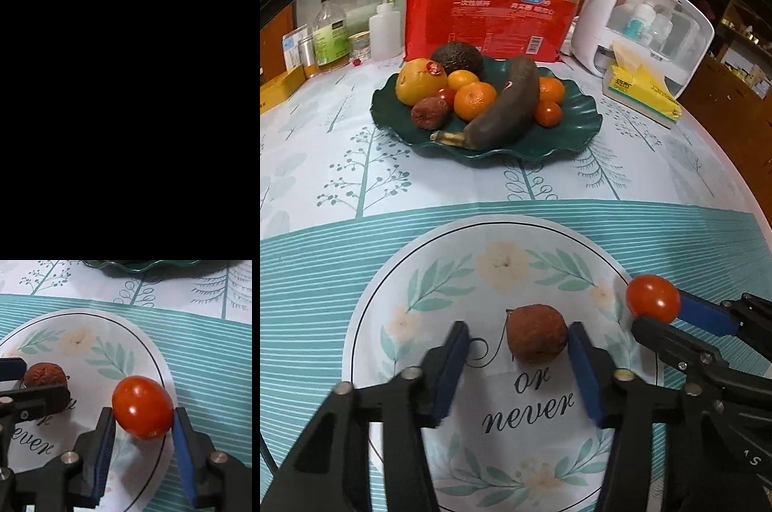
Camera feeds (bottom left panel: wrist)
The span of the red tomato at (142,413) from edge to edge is 3.1 centimetres.
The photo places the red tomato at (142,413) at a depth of 10.9 centimetres.
